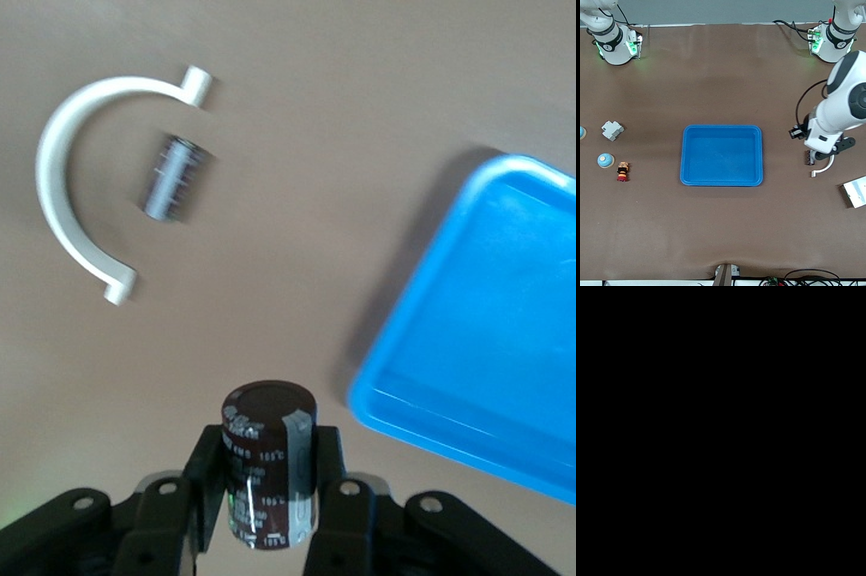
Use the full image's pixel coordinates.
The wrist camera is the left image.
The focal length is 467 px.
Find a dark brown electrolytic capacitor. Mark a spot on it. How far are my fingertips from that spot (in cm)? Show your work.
Where the fingertips would meet: at (269, 469), depth: about 16.4 cm
Dark brown electrolytic capacitor: at (267, 456), depth: about 13.6 cm
Ahead = object depth - fingertip depth = 13.6 - 16.4 = -2.8 cm
Right of the fingertips: about 0.1 cm
Down from the fingertips: about -1.4 cm
Total distance = sqrt(ahead^2 + right^2 + down^2) = sqrt((-2.8)^2 + 0.1^2 + (-1.4)^2) = 3.1 cm
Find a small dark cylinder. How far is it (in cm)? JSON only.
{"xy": [173, 178], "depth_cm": 34.6}
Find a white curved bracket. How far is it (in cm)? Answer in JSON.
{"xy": [61, 180], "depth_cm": 37.3}
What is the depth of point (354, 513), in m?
0.108
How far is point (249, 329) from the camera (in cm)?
42.5
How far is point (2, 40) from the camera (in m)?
0.341
